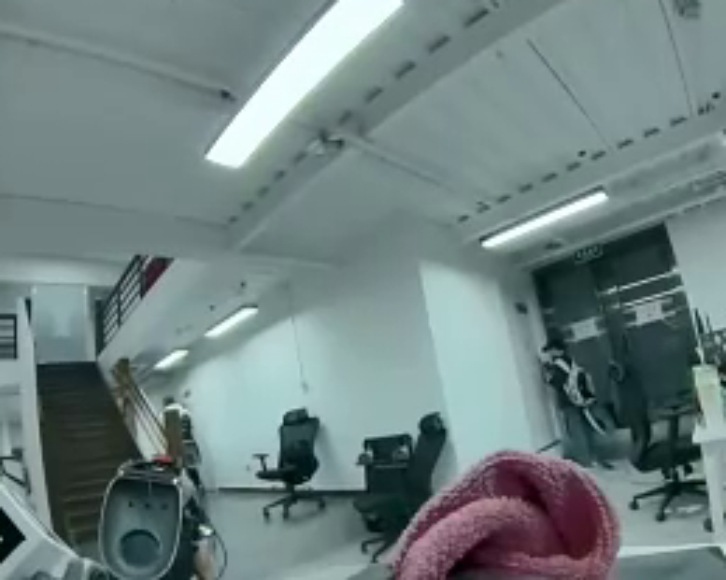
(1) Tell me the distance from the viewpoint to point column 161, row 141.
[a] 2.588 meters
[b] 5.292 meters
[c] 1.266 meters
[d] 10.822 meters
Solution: a
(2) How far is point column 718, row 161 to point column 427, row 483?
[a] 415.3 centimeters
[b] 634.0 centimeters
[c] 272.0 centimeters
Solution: a
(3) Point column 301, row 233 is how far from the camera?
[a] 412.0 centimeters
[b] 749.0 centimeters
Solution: a
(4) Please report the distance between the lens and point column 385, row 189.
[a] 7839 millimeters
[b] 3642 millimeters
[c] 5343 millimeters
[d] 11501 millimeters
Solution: b
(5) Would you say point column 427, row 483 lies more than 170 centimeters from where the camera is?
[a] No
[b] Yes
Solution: b
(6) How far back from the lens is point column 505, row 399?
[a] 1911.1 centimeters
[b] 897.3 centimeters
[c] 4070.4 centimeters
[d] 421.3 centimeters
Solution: d
